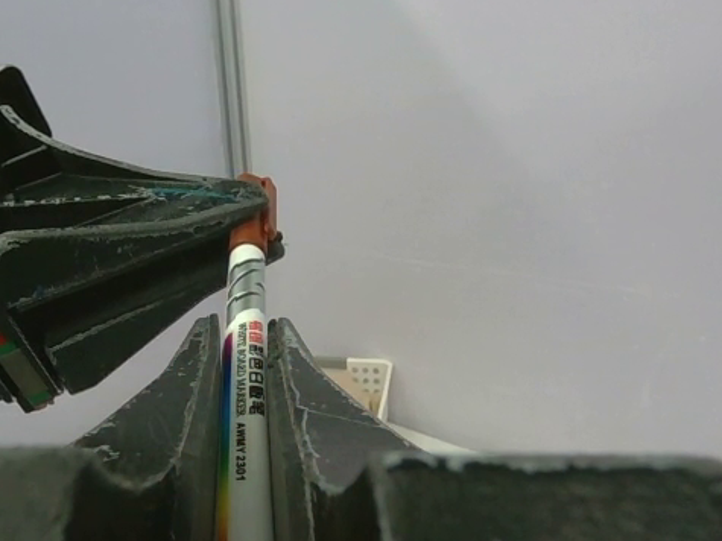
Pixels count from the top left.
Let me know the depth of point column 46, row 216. Point column 46, row 216 sits about 18.1 cm away.
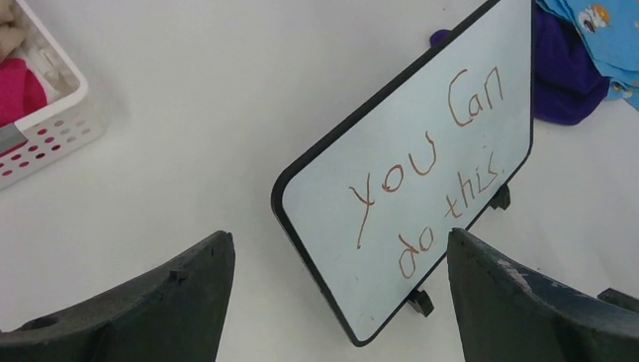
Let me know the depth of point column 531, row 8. Point column 531, row 8 sits about 36.4 cm away.
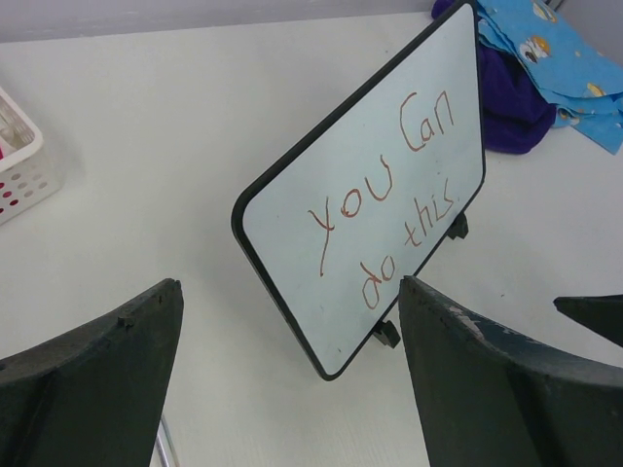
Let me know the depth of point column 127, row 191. Point column 127, row 191 sits about 43.5 cm away.
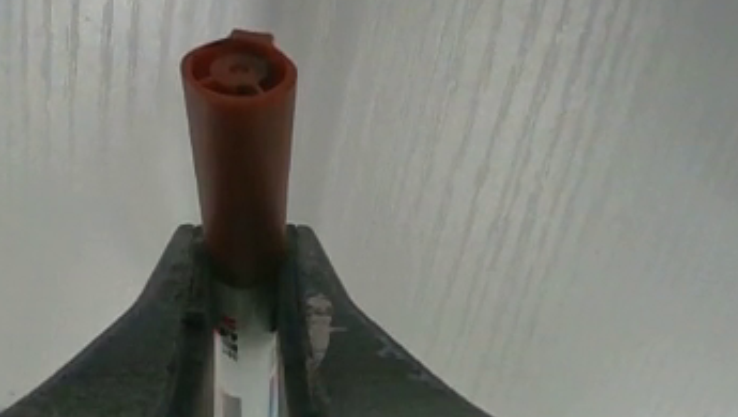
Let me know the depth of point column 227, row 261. Point column 227, row 261 sits about 12.2 cm away.
